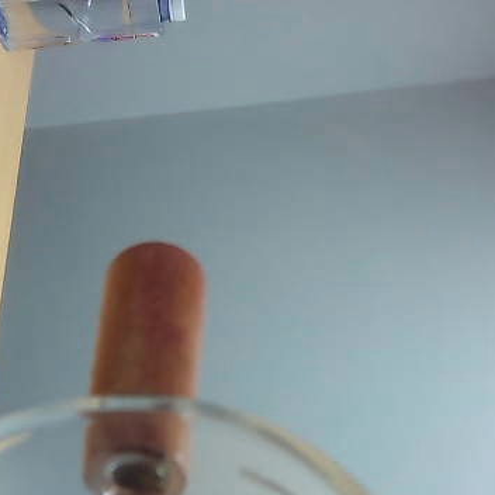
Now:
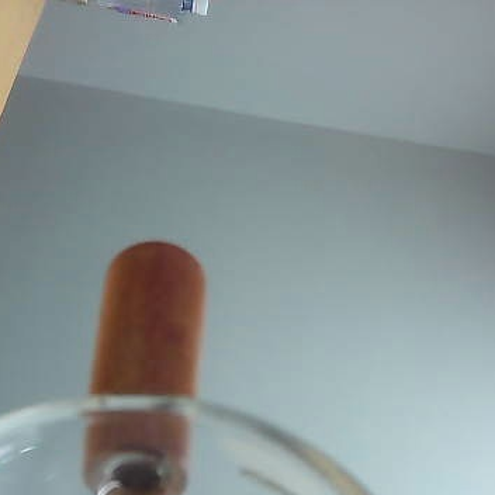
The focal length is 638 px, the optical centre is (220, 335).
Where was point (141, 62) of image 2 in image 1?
[134, 84]
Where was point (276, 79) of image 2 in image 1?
[267, 62]
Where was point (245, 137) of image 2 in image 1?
[251, 127]
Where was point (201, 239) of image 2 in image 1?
[233, 238]
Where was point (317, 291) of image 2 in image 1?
[360, 259]
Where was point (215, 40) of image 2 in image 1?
[199, 42]
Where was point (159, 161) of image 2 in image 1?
[175, 173]
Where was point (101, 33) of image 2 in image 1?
[90, 67]
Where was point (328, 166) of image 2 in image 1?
[340, 133]
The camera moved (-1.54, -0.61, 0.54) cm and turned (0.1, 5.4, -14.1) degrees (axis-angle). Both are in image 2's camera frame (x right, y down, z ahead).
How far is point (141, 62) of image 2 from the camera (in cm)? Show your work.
Same point in image 1: (134, 84)
Lens distortion: small
Without the rotation = (134, 84) rotated by (-0.1, -5.4, 14.1) degrees = (137, 61)
Disparity in x = 137 - 141 = -4 px, too small to triangulate
Depth: about 227.7 cm
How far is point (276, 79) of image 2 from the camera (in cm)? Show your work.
Same point in image 1: (267, 62)
Lens distortion: small
Without the rotation = (267, 62) rotated by (-0.1, -5.4, 14.1) degrees = (272, 77)
Disparity in x = 272 - 276 = -4 px, too small to triangulate
Depth: about 226.8 cm
